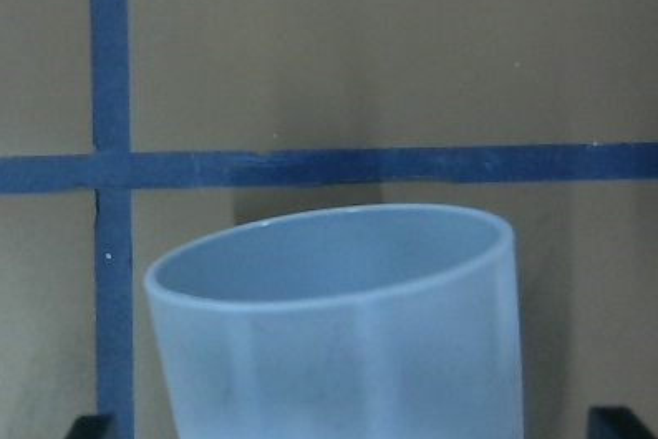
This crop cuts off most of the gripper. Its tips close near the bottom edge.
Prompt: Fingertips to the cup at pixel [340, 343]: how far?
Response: ~0.8 in

